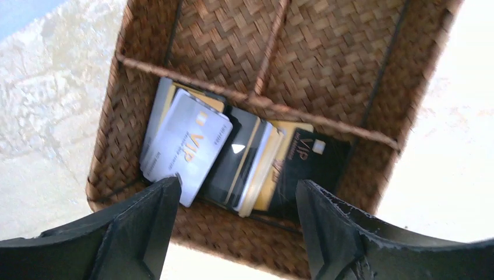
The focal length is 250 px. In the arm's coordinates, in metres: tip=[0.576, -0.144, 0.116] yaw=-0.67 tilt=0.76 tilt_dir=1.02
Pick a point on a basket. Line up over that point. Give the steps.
Basket: at (321, 62)
Going straight down, the gripper lands at: (250, 161)
Gap right in the image: about 0.061 m
Gap up in the image: about 0.088 m
Image right, in the arm's axes = (cos(yaw), sin(yaw)) = (cos(-0.67), sin(-0.67)) = (0.784, -0.621)
Image up, in the arm's axes = (-sin(yaw), cos(yaw)) = (0.621, 0.784)
Move = gap right * image right + gap up * image up = 0.061 * (0.784, -0.621) + 0.088 * (0.621, 0.784) = (0.102, 0.031) m
Goal = tip + move = (0.576, -0.144) + (0.102, 0.031) = (0.678, -0.113) m
Length of the move = sqrt(0.102^2 + 0.031^2) = 0.107 m
Already lined up (within 0.02 m)? 0.107 >= 0.02, so no
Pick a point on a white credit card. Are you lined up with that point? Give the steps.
White credit card: at (194, 130)
Going straight down, the gripper lands at: (250, 161)
Gap right in the image: about -0.048 m
Gap up in the image: about 0.027 m
Image right, in the arm's axes = (cos(yaw), sin(yaw)) = (cos(-0.67), sin(-0.67)) = (0.784, -0.621)
Image up, in the arm's axes = (-sin(yaw), cos(yaw)) = (0.621, 0.784)
Move = gap right * image right + gap up * image up = -0.048 * (0.784, -0.621) + 0.027 * (0.621, 0.784) = (-0.021, 0.051) m
Goal = tip + move = (0.576, -0.144) + (-0.021, 0.051) = (0.555, -0.093) m
Length of the move = sqrt((-0.021)^2 + 0.051^2) = 0.055 m
Lined up (within 0.02 m)? 0.055 >= 0.02, so no
